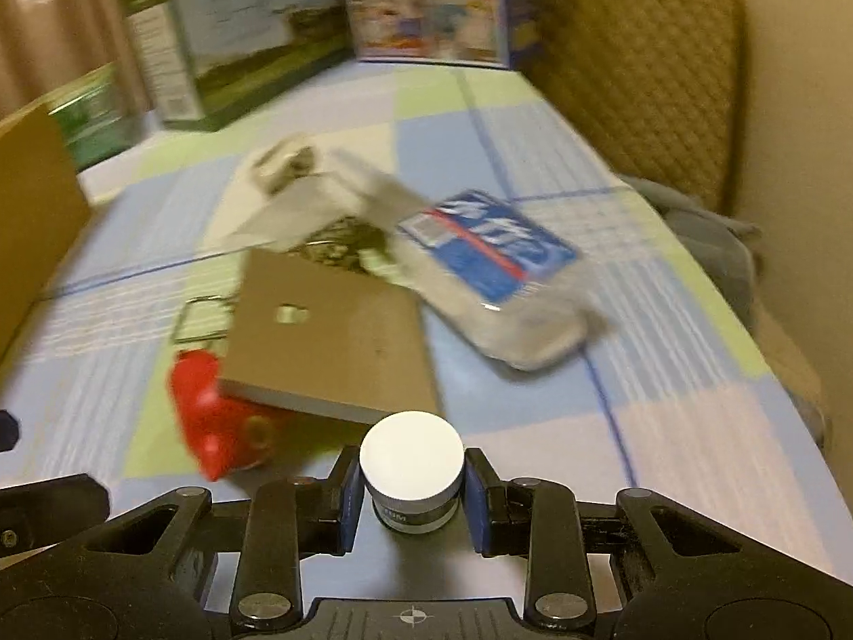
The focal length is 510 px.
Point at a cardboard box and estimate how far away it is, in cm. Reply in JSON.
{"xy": [5, 198], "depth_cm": 28.9}
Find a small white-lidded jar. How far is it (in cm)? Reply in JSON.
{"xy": [411, 455], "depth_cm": 12.9}
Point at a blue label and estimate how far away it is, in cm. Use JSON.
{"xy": [475, 234], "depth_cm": 21.9}
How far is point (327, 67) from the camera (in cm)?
61.3
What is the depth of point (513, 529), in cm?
9.4
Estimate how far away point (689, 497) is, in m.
0.164
